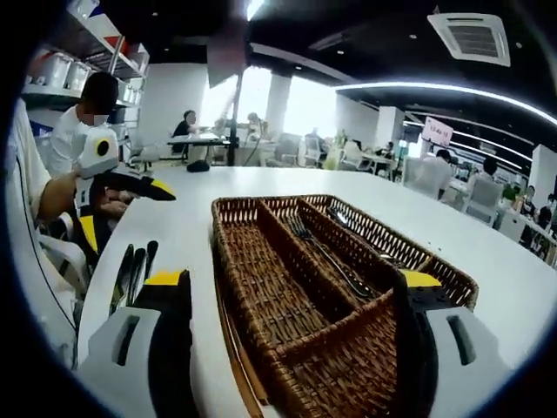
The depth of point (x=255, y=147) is 2.279 meters.
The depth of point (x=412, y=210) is 0.537 meters.
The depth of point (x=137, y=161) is 2.353 meters.
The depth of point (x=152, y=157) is 2.547 meters.
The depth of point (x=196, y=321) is 0.128 meters.
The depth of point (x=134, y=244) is 0.200 meters.
